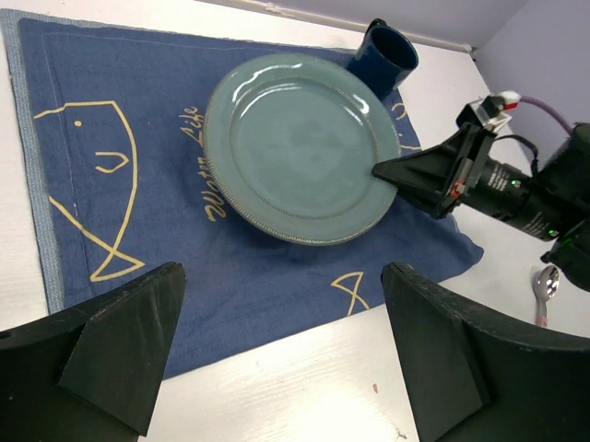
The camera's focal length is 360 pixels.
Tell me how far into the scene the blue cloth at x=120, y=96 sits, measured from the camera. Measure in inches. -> Maybe 15.8in.
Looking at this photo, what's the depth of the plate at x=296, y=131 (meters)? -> 0.409m, roughly.
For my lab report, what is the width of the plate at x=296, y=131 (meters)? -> Something like 0.215m.
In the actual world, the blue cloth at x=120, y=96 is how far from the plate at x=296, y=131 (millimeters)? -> roughly 202mm
